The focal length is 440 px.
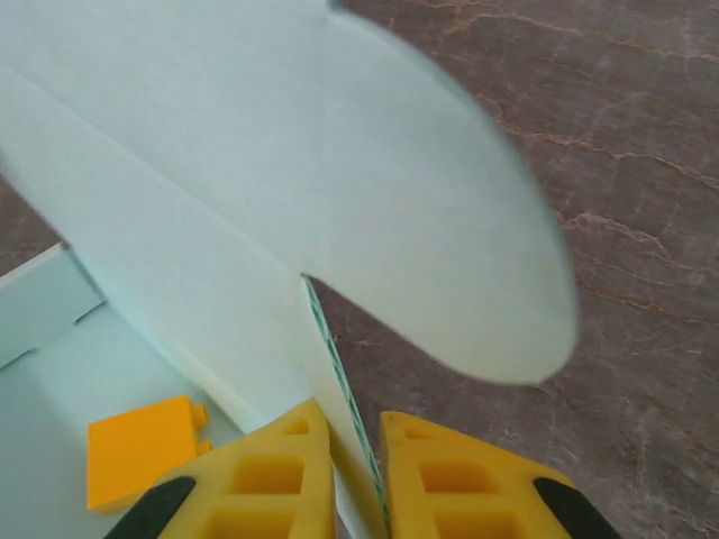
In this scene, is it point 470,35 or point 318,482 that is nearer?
point 318,482

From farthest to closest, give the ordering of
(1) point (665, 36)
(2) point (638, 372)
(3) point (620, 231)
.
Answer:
(1) point (665, 36), (3) point (620, 231), (2) point (638, 372)

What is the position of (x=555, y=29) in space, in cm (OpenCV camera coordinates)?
(10.6, -13.0, 24.0)

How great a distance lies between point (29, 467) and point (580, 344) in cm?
23.0

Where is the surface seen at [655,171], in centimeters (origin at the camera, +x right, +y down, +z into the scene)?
(13.4, -4.3, 20.0)

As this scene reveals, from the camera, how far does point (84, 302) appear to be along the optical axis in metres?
0.209

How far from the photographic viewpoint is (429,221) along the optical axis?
0.171 feet

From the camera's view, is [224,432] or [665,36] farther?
[665,36]

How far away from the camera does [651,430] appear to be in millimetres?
163

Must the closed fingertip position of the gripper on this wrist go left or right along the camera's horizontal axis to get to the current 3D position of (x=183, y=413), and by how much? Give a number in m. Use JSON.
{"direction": "left", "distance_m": 0.072}

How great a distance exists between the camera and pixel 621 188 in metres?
0.200

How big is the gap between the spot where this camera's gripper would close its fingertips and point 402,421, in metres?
0.014

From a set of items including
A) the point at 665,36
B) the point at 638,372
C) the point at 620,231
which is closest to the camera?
the point at 638,372

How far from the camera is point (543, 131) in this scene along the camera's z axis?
21.8 centimetres

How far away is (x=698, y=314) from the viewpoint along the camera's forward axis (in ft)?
0.572

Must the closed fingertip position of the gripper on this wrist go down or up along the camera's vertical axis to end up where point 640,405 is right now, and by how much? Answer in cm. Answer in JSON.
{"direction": "down", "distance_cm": 1.8}

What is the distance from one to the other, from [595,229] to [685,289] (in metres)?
0.042

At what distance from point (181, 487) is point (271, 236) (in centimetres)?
3.8

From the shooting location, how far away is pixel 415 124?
1.88 inches

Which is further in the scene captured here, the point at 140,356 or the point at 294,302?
the point at 140,356

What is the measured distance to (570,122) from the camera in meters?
0.217

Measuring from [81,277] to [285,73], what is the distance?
196 mm

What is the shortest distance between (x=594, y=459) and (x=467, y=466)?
4.77 inches

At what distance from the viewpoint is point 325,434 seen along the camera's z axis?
0.257 feet

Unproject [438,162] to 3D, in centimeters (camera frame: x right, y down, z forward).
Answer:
(0.8, -1.2, 4.9)

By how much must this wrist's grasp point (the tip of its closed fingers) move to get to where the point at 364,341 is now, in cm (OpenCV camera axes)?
(0.0, -0.2, 10.1)

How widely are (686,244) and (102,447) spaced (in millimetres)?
251
